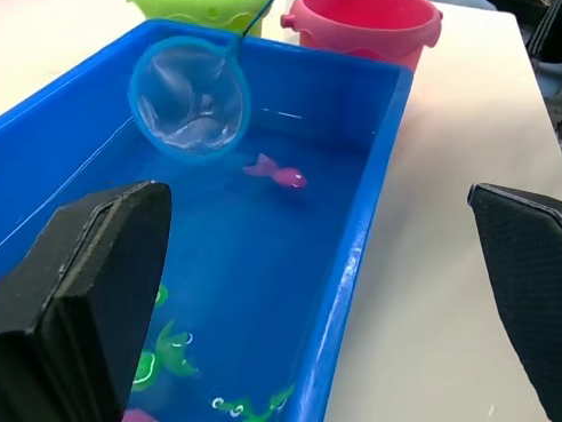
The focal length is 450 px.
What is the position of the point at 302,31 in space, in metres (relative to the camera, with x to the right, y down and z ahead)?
(0.016, -0.133, 0.334)

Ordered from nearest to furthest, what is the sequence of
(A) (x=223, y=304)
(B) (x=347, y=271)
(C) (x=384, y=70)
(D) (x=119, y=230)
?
(D) (x=119, y=230) → (B) (x=347, y=271) → (A) (x=223, y=304) → (C) (x=384, y=70)

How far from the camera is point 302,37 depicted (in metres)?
0.346

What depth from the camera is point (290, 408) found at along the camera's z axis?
13.4 cm

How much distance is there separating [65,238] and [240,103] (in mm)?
232

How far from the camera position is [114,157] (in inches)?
11.71

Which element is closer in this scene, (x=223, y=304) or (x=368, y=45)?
(x=223, y=304)

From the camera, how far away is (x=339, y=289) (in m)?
0.163

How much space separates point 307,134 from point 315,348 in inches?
8.26

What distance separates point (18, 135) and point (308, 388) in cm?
19.3

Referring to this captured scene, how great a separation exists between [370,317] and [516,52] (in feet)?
1.483

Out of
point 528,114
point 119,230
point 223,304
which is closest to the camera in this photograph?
point 119,230

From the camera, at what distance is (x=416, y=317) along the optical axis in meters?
0.245

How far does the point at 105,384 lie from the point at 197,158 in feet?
0.735

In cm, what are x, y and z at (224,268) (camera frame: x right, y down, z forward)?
(-3.2, 3.2, 25.3)

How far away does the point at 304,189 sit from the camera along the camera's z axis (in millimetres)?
301

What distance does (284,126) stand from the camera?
33.4 cm

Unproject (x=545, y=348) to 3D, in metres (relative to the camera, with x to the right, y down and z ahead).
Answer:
(0.044, 0.023, 0.071)

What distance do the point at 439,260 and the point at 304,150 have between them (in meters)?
0.123

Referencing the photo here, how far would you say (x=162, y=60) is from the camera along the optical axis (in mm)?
278

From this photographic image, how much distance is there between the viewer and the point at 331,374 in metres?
0.141

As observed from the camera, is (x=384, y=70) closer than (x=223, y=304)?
No

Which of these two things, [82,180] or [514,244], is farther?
[82,180]
